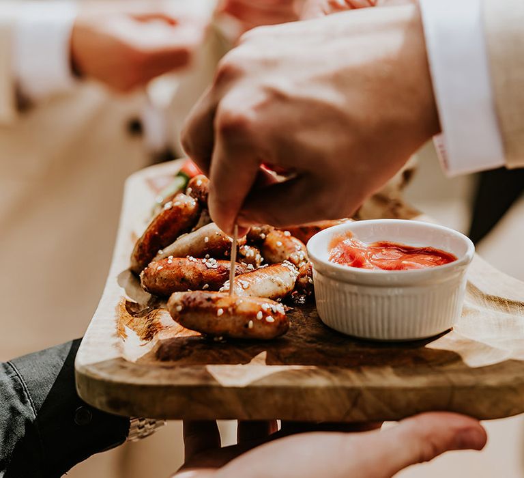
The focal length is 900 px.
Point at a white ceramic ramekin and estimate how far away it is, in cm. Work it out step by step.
Pixel: (391, 289)
Endpoints: (314, 287), (464, 279)
Size in pixels = √((464 - 314)² + (287 - 279)²) = 150 px
Physical size ≈ 6.8 cm
Distance = focal length × physical size / size in pixels = 900 × 6.8 / 150 = 40.8 cm
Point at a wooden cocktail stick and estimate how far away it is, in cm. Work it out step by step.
Pixel: (233, 259)
Endpoints: (230, 295), (235, 224)
Size in pixels = √((235 - 230)² + (295 - 224)²) = 71 px
Physical size ≈ 3.3 cm
Distance = focal length × physical size / size in pixels = 900 × 3.3 / 71 = 41.8 cm
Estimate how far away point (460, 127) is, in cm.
33.5
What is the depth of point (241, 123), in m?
0.334
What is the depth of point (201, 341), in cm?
40.9
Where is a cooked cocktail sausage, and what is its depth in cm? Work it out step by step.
Pixel: (228, 315)
Endpoints: (167, 306), (288, 324)
Size in pixels = √((288 - 167)² + (324 - 306)²) = 122 px
Physical size ≈ 5.4 cm
Distance = focal length × physical size / size in pixels = 900 × 5.4 / 122 = 39.8 cm
